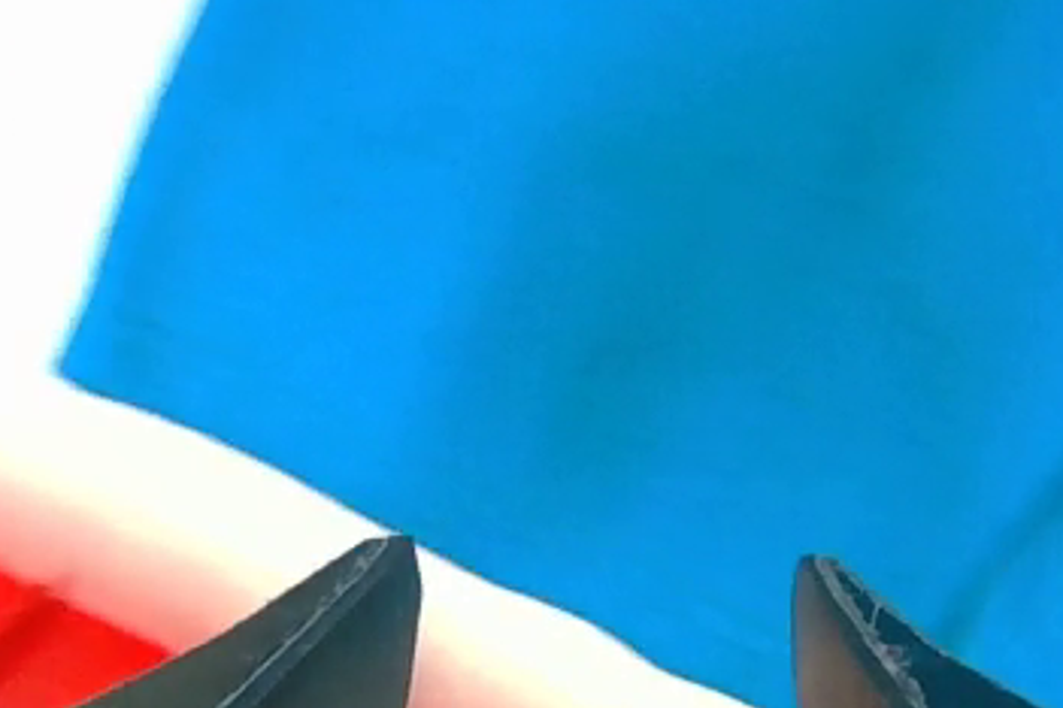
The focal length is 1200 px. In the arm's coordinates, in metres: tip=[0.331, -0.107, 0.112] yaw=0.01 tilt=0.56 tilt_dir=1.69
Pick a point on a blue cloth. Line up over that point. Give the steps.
Blue cloth: at (1013, 155)
Going straight down, the gripper lands at: (651, 369)
Offset right in the image ≈ 0.067 m
Offset up in the image ≈ 0.043 m
Image right, in the arm's axes = (cos(yaw), sin(yaw)) = (cos(0.01), sin(0.01)) = (1.000, 0.010)
Image up, in the arm's axes = (-sin(yaw), cos(yaw)) = (-0.010, 1.000)
Move = offset right · image right + offset up · image up = 0.067 · (1.000, 0.010) + 0.043 · (-0.010, 1.000) = (0.067, 0.044) m
New position = tip + move = (0.331, -0.107) + (0.067, 0.044) = (0.398, -0.063) m
Length of the move = √(0.067² + 0.044²) = 0.080 m
Lined up before the move (within 0.02 m)? 0.080 ≥ 0.02, so no
